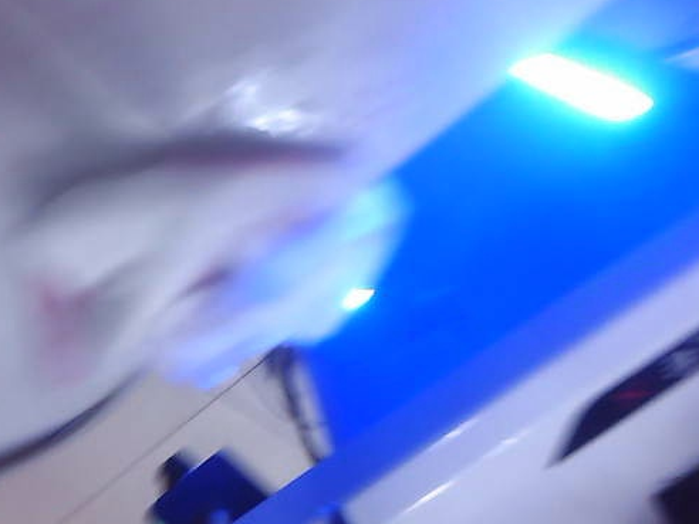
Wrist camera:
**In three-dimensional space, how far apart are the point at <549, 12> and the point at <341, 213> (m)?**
0.068

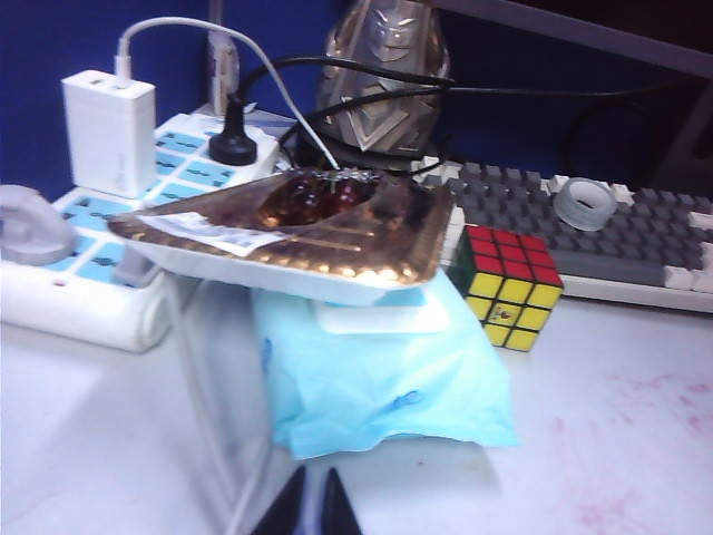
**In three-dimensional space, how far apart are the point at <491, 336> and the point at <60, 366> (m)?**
0.252

